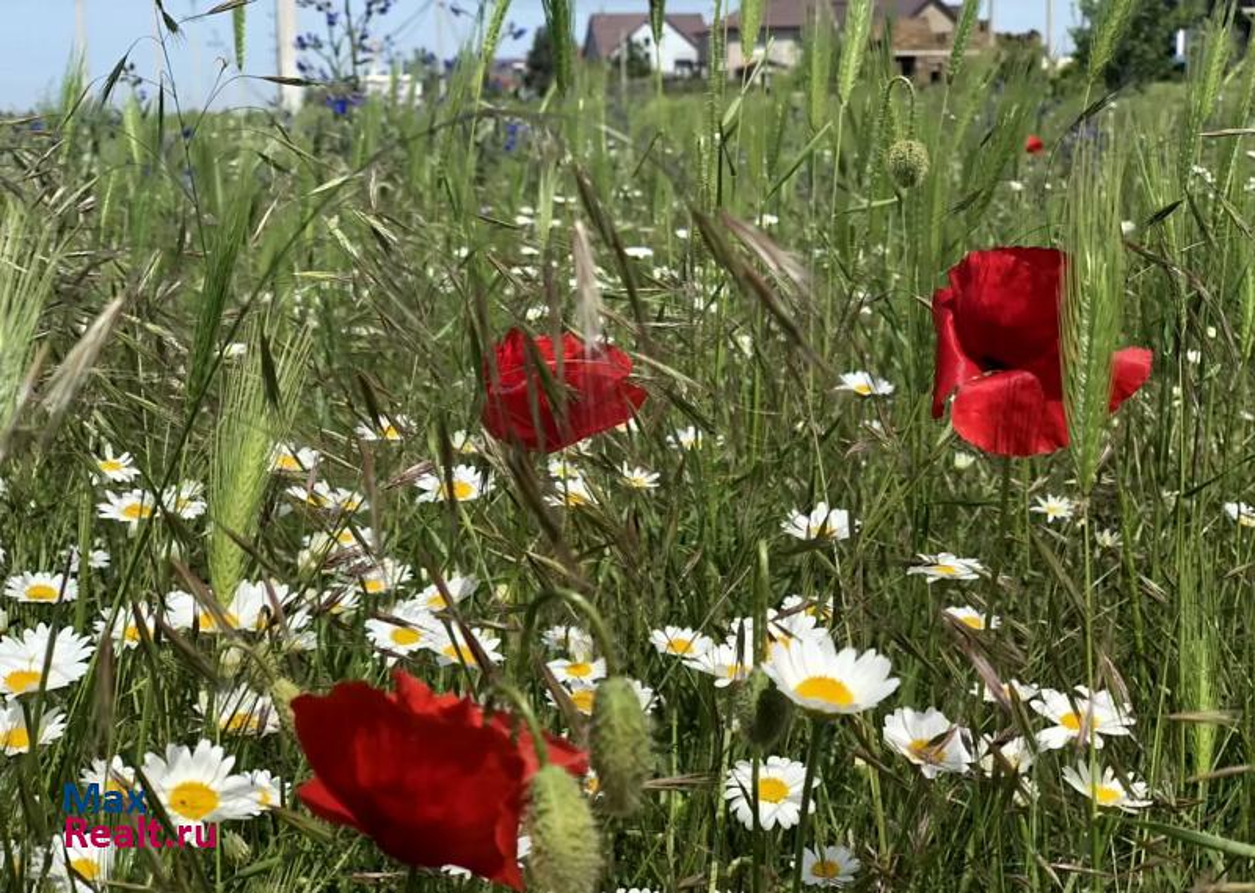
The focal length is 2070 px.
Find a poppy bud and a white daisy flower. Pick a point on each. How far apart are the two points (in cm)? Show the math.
Poppy bud: at (620, 746), depth: about 46.9 cm
White daisy flower: at (830, 677), depth: about 62.0 cm
Difference across the image: about 6.3 cm
Depth difference = 62.0 - 46.9 = 15.1 cm
Straight-line distance = sqrt(difference across the image^2 + depth difference^2) = sqrt(6.3^2 + 15.1^2) = 16.4 cm
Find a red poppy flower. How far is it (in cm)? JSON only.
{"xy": [421, 774], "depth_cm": 48.2}
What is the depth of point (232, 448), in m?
0.61
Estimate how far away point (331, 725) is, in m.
0.49
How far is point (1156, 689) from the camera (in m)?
0.85
